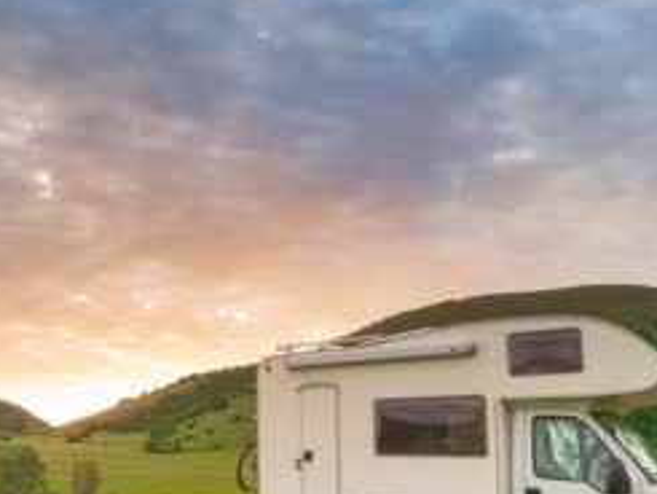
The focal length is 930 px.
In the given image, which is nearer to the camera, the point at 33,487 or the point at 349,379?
the point at 349,379

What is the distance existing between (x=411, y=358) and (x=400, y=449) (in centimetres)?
146

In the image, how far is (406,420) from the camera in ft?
51.8

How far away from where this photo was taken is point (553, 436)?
1472 cm

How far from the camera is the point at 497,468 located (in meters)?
14.8

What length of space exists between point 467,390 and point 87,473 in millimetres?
60365

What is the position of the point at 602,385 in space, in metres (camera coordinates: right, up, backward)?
(3.73, -1.92, -14.28)

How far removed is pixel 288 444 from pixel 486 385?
12.4 feet

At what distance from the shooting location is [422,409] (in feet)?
51.4

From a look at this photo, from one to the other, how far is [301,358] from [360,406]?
1.36 metres

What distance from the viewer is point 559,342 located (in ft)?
48.3

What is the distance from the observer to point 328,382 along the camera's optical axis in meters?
16.6

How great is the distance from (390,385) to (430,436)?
41.4 inches

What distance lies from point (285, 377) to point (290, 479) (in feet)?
5.69

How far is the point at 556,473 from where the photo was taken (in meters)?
14.5

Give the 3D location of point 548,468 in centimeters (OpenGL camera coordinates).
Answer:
(306, -318, -1462)

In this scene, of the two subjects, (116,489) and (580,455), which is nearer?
(580,455)

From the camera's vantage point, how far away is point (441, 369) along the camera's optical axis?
1558 centimetres

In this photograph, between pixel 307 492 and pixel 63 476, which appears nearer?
pixel 307 492

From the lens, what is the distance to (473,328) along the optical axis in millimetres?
15410

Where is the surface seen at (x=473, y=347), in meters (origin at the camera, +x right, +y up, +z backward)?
(2.15, -1.54, -15.26)
